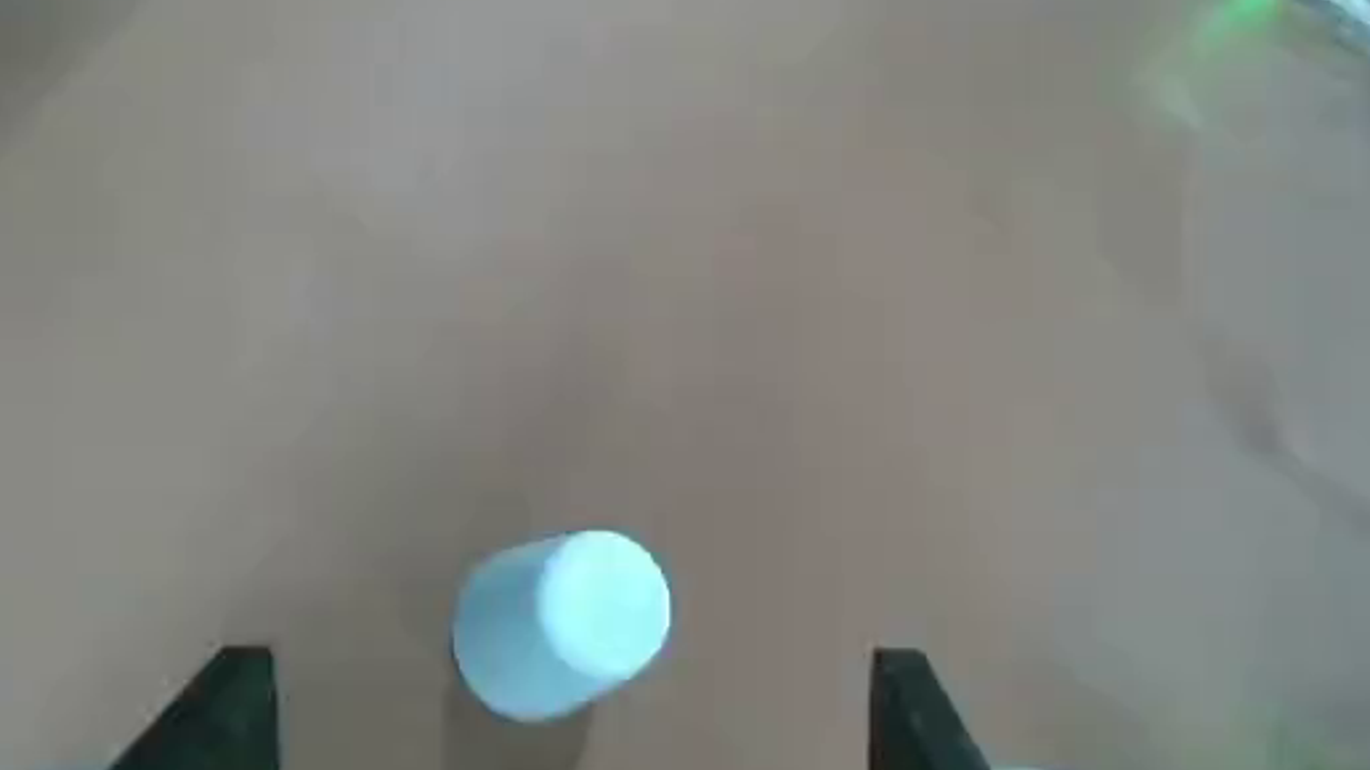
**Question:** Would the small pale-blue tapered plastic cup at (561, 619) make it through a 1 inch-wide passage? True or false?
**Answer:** False.

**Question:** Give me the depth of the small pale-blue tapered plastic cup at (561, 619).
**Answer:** About 38.8 centimeters.

